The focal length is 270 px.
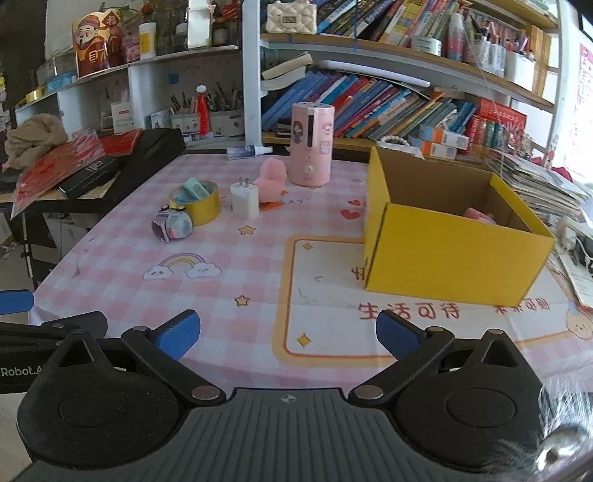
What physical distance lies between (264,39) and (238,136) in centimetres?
34.8

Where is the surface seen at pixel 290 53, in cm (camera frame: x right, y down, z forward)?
(1.4, -61.0, 72.5)

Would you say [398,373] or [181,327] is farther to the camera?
[181,327]

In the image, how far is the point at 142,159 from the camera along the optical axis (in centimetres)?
59.8

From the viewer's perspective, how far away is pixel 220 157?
70.0 cm

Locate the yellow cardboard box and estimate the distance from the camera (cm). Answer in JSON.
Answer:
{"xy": [455, 244], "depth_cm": 25.6}

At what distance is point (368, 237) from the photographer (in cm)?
35.9

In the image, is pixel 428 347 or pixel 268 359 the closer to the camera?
pixel 428 347

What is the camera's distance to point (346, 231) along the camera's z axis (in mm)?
424

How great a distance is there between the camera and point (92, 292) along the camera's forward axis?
301 mm

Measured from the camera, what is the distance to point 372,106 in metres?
0.680

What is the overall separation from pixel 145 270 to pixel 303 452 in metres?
0.358

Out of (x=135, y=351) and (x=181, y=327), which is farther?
(x=181, y=327)

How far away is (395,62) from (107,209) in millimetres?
872

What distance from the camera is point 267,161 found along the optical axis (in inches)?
17.65

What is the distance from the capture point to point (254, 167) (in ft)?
2.084

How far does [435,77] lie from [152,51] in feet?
2.932

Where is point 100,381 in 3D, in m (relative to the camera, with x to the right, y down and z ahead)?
(-0.045, 0.033, 0.050)
